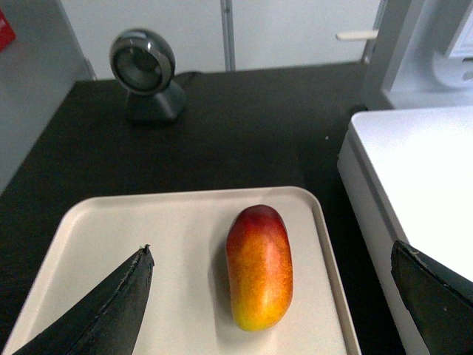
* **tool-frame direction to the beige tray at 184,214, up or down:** Down.
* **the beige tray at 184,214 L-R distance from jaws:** 7.8 centimeters left.
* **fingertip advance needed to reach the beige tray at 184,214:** 21.2 centimeters.
